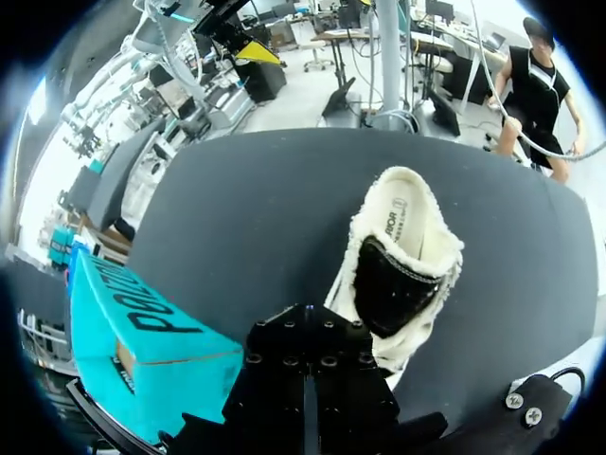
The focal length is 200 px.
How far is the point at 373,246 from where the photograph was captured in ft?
0.41

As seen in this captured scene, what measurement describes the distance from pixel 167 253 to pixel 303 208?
275 mm

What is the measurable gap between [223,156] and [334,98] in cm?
72.8

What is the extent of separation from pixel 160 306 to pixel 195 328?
0.239 ft

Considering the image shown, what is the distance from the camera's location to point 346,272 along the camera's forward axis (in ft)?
0.42

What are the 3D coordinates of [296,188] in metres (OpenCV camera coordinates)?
(-0.017, -0.065, 0.286)

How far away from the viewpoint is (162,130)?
794 mm

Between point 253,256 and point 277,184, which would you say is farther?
point 277,184

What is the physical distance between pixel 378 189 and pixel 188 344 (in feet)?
0.84

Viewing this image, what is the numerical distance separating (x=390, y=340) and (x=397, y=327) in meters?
0.01

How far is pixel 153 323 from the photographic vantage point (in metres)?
0.15

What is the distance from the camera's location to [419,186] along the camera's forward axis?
191mm

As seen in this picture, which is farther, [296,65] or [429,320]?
[296,65]

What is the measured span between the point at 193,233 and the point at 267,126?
1586 mm

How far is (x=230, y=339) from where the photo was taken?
0.22m

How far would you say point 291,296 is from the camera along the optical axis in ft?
0.75

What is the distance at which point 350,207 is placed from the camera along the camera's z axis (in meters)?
0.25

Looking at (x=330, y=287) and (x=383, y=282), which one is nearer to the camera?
(x=383, y=282)

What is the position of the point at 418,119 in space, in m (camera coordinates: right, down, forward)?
(0.609, -0.631, 0.864)

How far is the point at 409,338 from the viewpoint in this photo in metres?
0.11

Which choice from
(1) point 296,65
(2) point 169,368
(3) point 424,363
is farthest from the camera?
(1) point 296,65

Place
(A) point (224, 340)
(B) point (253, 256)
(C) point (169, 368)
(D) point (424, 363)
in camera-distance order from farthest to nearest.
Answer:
(B) point (253, 256) → (A) point (224, 340) → (D) point (424, 363) → (C) point (169, 368)

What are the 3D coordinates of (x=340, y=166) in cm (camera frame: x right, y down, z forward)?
(4.7, -9.9, 28.3)
